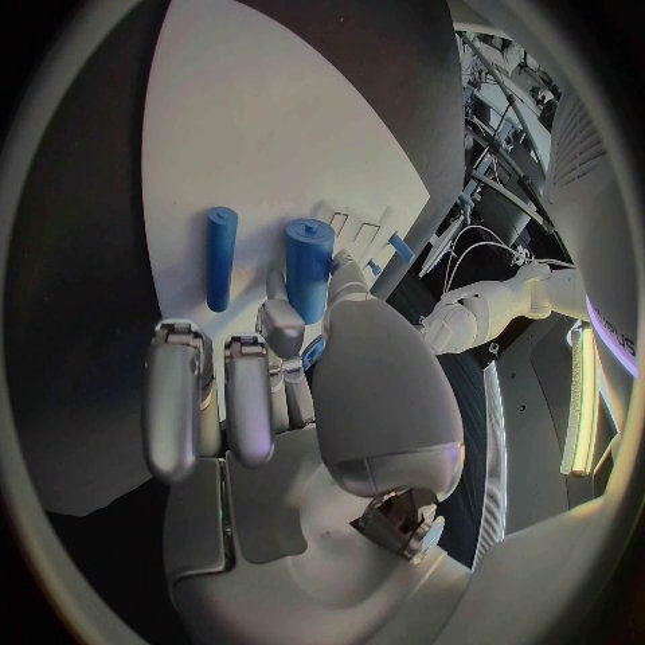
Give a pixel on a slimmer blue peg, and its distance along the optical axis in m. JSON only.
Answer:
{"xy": [221, 254], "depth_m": 0.078}

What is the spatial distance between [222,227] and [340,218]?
0.295 ft

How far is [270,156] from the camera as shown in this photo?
0.076m

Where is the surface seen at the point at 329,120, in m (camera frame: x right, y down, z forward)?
(0.007, -0.095, 0.080)

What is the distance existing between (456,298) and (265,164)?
435mm

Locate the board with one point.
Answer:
[255,122]

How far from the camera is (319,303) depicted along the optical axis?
0.132 m

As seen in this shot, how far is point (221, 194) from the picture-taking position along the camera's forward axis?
0.072 m

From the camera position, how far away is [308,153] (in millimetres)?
89

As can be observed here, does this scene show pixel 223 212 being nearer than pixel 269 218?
Yes

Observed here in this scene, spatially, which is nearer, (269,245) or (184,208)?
(184,208)

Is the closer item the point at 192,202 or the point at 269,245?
the point at 192,202

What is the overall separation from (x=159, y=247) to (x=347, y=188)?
13.3cm

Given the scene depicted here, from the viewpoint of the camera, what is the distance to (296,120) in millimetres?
70

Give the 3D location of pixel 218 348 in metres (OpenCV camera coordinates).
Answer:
(-0.090, 0.020, 0.149)

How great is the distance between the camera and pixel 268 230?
10.8 centimetres

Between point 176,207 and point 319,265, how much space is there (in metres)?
0.084

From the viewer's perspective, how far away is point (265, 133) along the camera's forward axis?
66 millimetres

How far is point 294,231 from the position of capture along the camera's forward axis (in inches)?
4.21
